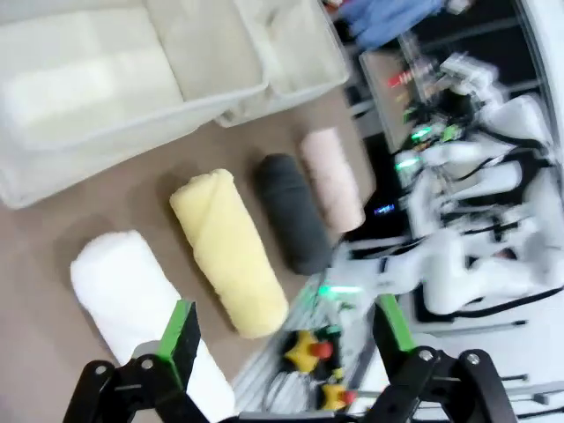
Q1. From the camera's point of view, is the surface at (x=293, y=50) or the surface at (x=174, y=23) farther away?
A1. surface at (x=293, y=50)

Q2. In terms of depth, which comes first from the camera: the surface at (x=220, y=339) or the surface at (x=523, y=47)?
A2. surface at (x=220, y=339)

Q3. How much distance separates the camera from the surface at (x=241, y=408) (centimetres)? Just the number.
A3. 57.5

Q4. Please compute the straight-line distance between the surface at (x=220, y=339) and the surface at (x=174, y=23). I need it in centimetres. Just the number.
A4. 42.4

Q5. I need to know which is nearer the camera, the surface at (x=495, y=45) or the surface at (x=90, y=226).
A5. surface at (x=90, y=226)

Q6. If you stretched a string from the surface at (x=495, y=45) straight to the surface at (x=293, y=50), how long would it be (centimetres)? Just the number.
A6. 343.8

